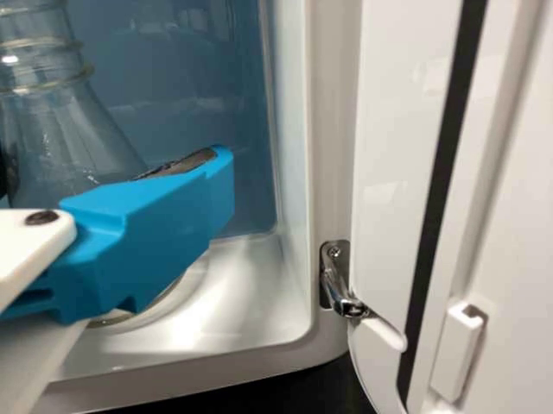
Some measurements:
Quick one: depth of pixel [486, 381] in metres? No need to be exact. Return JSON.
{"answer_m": 0.11}
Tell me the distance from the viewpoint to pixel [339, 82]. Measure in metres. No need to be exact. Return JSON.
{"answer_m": 0.11}
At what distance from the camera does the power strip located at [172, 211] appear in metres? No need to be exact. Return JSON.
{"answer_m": null}
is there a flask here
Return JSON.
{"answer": true}
